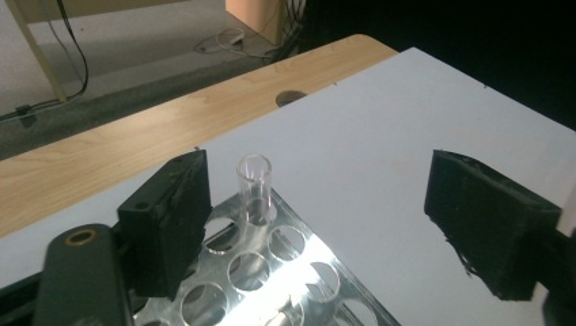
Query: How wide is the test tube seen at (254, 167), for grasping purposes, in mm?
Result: 14 millimetres
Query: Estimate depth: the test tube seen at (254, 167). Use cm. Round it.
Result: 13 centimetres
